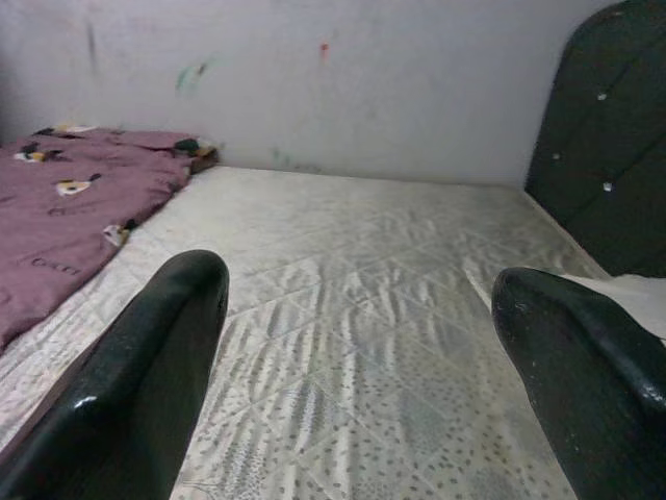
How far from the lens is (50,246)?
864 mm

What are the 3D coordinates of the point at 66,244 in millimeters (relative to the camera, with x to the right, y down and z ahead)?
(-561, -7, 870)

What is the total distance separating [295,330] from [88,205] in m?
0.668

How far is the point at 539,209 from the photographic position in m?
1.254

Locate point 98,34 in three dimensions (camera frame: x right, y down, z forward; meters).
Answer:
(-0.742, -0.661, 1.309)

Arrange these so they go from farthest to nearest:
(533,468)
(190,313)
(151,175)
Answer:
(151,175) > (533,468) > (190,313)

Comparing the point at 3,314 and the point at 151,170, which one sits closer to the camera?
the point at 3,314

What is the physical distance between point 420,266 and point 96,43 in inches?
48.12

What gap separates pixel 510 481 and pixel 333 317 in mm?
368

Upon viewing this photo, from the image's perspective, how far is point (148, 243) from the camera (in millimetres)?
948

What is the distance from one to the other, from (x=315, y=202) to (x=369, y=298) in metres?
0.475

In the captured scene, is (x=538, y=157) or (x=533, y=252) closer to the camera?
(x=533, y=252)

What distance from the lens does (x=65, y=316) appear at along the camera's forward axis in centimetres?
71.5

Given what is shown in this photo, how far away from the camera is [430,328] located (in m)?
0.752

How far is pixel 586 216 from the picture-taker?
104.8cm

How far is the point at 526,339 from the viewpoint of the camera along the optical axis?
8.9cm

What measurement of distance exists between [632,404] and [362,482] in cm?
49.8

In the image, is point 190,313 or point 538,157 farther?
point 538,157

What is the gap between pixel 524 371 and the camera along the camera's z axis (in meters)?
0.090

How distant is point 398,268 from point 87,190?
832 mm

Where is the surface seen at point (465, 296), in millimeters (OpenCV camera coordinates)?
(259, 98, 851)

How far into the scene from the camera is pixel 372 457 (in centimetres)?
51.9

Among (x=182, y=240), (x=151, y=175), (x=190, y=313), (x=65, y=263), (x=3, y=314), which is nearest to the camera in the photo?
(x=190, y=313)
